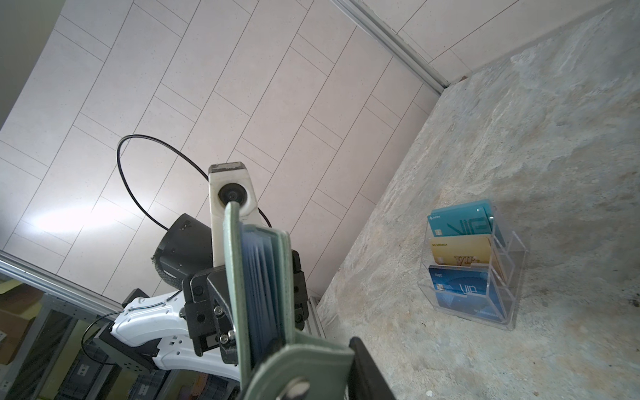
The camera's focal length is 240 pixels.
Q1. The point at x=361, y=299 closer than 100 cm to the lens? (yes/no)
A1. yes

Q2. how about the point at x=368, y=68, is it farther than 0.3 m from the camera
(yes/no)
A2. yes

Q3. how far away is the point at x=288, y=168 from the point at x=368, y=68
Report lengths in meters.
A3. 0.365 m

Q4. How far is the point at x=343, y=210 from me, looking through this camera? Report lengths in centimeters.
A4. 76.6 cm

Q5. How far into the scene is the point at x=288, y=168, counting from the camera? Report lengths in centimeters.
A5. 72.3 cm

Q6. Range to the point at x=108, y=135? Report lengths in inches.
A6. 24.6 in

